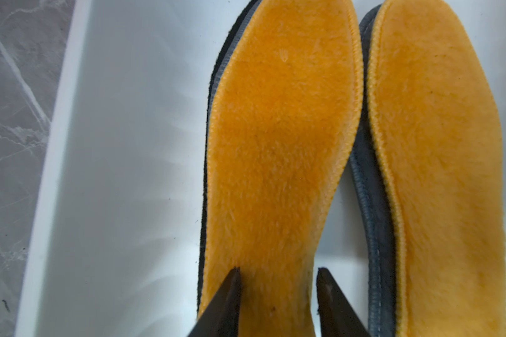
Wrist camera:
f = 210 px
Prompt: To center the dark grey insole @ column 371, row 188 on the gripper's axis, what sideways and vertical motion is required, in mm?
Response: right: 50 millimeters; up: 24 millimeters

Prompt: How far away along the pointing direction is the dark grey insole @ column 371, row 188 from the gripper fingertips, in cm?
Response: 3.5 centimeters

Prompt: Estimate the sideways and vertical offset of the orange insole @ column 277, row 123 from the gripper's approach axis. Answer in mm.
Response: left: 2 millimeters; up: 58 millimeters

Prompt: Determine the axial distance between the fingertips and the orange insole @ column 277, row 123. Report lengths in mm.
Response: 35 millimeters

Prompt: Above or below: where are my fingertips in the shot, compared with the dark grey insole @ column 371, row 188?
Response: below

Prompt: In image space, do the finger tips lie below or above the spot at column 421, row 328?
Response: above

